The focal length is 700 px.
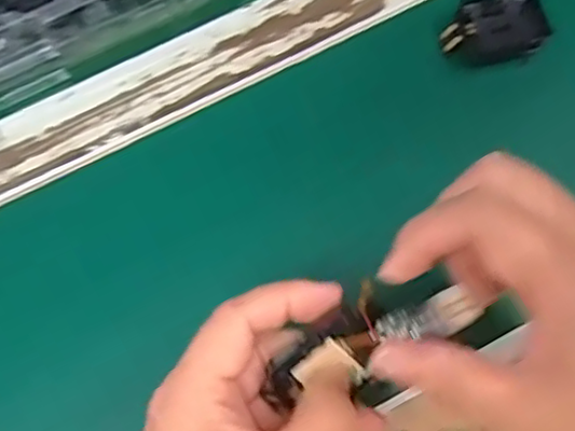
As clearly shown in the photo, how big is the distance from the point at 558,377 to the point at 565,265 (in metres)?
0.034

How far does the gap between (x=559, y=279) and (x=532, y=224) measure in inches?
0.78

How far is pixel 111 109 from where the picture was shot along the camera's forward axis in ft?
1.158

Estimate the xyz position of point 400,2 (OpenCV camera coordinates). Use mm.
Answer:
(58, -104, 367)

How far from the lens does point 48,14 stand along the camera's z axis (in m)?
0.350

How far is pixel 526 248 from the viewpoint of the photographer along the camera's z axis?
20.3cm

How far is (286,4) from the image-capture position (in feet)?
1.228

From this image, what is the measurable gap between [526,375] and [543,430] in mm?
19

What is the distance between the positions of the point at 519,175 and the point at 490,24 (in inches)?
5.99

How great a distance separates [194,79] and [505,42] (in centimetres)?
15.1

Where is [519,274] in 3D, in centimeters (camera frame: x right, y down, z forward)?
(7.0, 1.8, 20.5)

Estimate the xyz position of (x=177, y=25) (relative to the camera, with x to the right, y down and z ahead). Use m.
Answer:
(-0.054, -0.092, 0.370)

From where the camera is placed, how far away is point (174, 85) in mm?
354

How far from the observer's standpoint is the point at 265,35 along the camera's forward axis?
1.200 feet

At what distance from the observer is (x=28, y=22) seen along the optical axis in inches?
13.69

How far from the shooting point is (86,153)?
34.3 centimetres

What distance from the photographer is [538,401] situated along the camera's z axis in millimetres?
207
